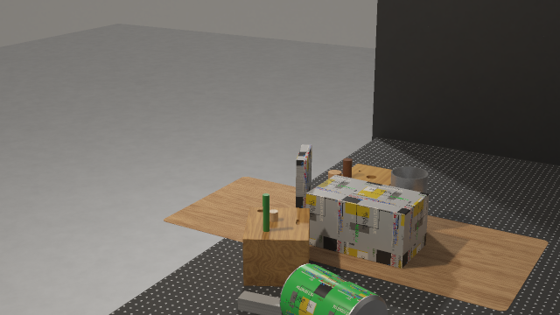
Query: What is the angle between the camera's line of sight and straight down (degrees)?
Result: Approximately 71°
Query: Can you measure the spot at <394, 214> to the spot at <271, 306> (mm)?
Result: Approximately 223 millimeters
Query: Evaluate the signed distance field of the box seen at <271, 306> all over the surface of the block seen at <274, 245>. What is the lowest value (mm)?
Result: Approximately 45 millimeters
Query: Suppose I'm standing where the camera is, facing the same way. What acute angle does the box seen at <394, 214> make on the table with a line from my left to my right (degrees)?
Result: Approximately 32°
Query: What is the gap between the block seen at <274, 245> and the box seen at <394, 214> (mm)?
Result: Approximately 17 millimeters
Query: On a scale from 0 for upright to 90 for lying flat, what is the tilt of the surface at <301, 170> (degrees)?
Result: Approximately 0°
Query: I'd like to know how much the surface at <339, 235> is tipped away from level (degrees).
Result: Approximately 90°
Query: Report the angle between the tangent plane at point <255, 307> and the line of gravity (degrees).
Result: Approximately 0°
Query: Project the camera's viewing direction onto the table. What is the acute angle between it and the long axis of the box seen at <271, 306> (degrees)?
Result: Approximately 67°
